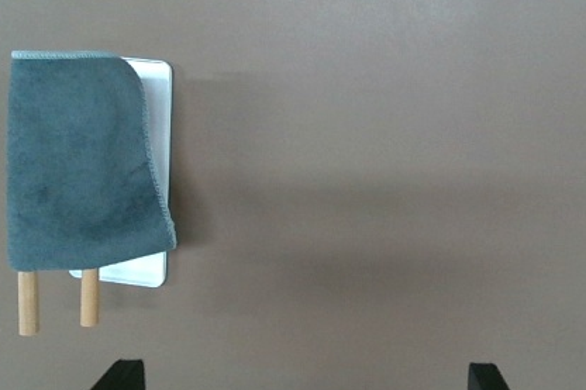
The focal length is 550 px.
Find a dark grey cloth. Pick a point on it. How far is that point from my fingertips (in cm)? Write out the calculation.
Where the fingertips would meet: at (309, 372), depth ≈ 16.4 cm
Dark grey cloth: at (88, 206), depth ≈ 45.9 cm
Forward = object depth - fingertip depth = 45.9 - 16.4 = 29.5 cm
Right of the fingertips ≈ -20.6 cm
Down from the fingertips ≈ -2.9 cm
Distance = √(forward² + right² + down²) = √(29.5² + (-20.6)² + (-2.9)²) = 36.1 cm
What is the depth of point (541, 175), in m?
0.533
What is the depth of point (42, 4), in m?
0.541
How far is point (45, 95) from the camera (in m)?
0.428
